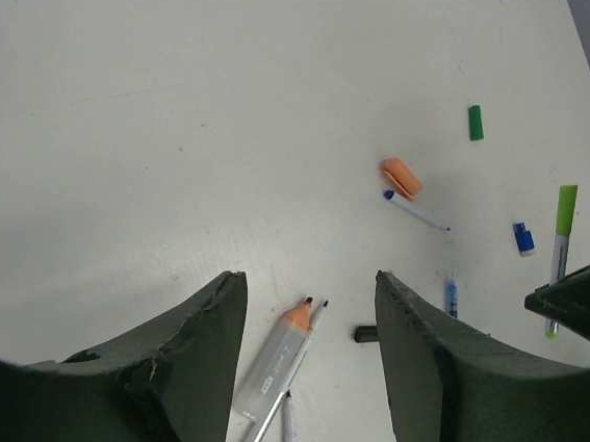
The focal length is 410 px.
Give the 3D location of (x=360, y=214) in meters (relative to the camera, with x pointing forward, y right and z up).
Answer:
(0.381, 0.062, 0.006)

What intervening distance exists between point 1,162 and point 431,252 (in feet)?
1.199

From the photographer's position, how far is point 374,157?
0.398 metres

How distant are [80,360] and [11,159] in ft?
0.833

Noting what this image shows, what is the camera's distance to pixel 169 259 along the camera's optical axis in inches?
11.86

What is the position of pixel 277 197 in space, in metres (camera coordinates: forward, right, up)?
(0.347, -0.015, 0.020)

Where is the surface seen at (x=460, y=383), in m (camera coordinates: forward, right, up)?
(0.061, 0.026, -0.025)

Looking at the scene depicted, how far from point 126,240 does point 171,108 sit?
107mm

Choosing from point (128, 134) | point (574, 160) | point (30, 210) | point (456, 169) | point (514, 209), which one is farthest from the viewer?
point (574, 160)

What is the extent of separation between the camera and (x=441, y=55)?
1.524 feet

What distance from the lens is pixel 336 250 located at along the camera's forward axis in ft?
1.194

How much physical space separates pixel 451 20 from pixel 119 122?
399 mm

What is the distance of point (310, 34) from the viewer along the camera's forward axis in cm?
38.8

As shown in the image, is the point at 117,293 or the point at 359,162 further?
the point at 359,162

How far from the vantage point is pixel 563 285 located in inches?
12.53

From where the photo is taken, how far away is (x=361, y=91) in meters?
0.405

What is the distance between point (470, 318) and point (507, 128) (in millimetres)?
244

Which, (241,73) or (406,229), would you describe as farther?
(406,229)

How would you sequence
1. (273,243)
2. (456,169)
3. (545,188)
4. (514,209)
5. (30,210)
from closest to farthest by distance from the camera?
(30,210) < (273,243) < (456,169) < (514,209) < (545,188)

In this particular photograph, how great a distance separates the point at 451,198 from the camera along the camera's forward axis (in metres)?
0.436

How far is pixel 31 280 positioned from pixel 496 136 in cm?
48.9

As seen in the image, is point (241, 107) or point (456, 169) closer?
point (241, 107)

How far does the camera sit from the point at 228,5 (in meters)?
0.356
